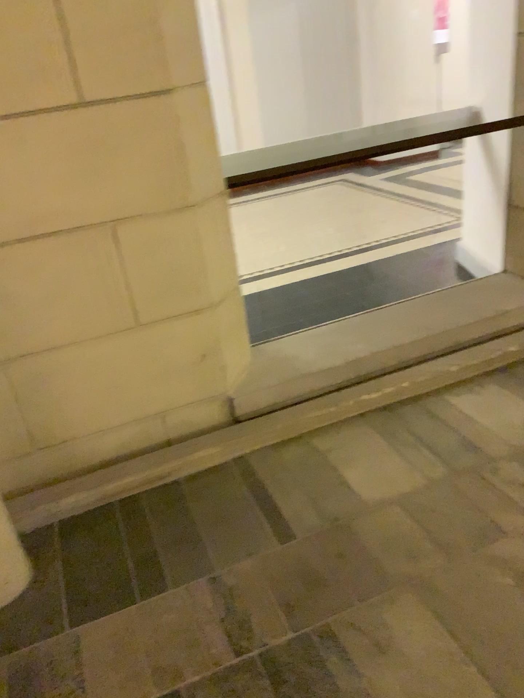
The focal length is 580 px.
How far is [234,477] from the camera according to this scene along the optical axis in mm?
2160

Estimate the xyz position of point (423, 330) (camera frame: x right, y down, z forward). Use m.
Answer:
(0.77, -0.05, 2.74)

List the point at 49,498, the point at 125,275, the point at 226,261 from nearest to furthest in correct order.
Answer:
the point at 49,498 → the point at 125,275 → the point at 226,261

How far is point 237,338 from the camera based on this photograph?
7.98ft

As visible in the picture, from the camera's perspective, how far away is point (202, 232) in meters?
2.14

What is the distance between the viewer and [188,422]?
2436mm

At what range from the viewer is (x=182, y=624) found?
1608 mm

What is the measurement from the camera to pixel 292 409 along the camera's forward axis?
2.42 m

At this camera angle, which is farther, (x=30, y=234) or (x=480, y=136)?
(x=480, y=136)

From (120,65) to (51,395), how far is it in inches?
46.6

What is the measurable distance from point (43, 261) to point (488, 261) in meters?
2.51

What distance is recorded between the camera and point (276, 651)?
1.50m

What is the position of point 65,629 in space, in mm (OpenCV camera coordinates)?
(-550, 813, 1635)

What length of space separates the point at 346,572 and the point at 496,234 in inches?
93.7

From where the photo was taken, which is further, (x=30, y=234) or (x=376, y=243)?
(x=376, y=243)

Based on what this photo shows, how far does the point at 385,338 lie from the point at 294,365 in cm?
47

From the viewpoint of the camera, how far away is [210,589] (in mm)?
1704

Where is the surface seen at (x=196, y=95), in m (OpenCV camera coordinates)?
(-0.22, -0.84, 1.99)

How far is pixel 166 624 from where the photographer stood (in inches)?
63.5

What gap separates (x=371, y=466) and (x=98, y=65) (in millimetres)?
1627

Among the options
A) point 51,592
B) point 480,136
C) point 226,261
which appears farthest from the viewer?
point 480,136

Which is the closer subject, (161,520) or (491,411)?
(161,520)

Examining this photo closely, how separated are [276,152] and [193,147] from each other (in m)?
0.92
